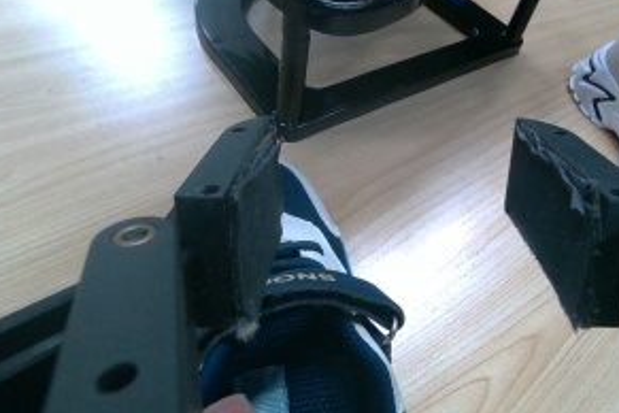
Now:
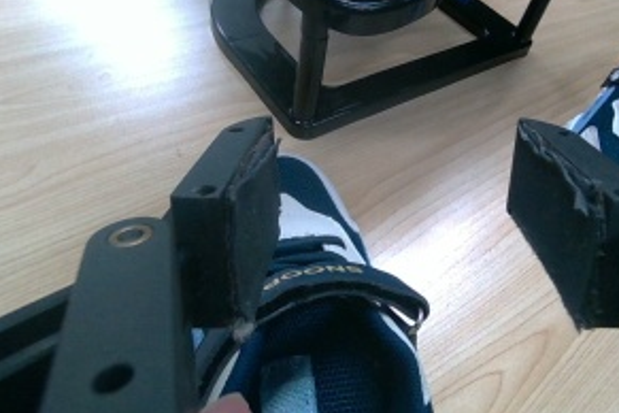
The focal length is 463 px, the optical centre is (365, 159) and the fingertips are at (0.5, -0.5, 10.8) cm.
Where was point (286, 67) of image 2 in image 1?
[271, 68]
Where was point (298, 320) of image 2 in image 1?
[271, 329]
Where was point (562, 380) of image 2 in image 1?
[550, 386]
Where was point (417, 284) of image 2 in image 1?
[399, 289]
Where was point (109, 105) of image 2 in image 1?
[89, 109]
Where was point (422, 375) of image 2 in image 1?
[395, 387]
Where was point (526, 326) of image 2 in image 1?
[514, 331]
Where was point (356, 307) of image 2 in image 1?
[328, 317]
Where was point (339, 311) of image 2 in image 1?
[312, 321]
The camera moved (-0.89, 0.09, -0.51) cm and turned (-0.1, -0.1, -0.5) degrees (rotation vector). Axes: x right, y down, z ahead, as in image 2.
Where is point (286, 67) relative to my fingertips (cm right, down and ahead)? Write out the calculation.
Same point in image 1: (271, 68)
Lens distortion: small
Without the rotation = (271, 68) rotated by (0.1, 0.1, 0.5) degrees = (273, 66)
Disparity in x = 273 - 286 = -13 px
Pixels from centre = 273 - 365 = -92 px
Depth = (focal length * move right - pixels from centre * move ahead) / disparity = (463 * (-0.89) - (-92) * (-0.51)) / (-13) = (-412.07 - 46.92) / (-13) = -458.99 / (-13) = 35.3 cm
Right of the camera = (x - centre x) * depth / focal length = (286 - 365) * 35.3 / 463 = -6.0 cm
Down from the camera = (y - centre y) * depth / focal length = (67 - 159) * 35.3 / 463 = -7.0 cm
Offset = (right, down, depth) - fingertips = (-6.0, -7.0, 35.3) - (0.5, -0.5, 10.8) = (-6.5, -6.5, 24.5) cm
Between the fingers? no
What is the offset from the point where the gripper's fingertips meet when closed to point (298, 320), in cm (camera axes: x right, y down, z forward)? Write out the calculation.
Same point in image 1: (271, 329)
Lens distortion: small
Without the rotation = (271, 329) rotated by (0.1, 0.1, 0.5) degrees = (270, 327)
Disparity in x = 270 - 298 = -28 px
Pixels from centre = 270 - 365 = -95 px
Depth = (focal length * move right - pixels from centre * move ahead) / disparity = (463 * (-0.89) - (-95) * (-0.51)) / (-28) = (-412.07 - 48.45) / (-28) = -460.52 / (-28) = 16.4 cm
Right of the camera = (x - centre x) * depth / focal length = (298 - 365) * 16.4 / 463 = -2.4 cm
Down from the camera = (y - centre y) * depth / focal length = (320 - 159) * 16.4 / 463 = 5.7 cm
Offset = (right, down, depth) - fingertips = (-2.4, 5.7, 16.4) - (0.5, -0.5, 10.8) = (-2.9, 6.2, 5.6) cm
Between the fingers? no
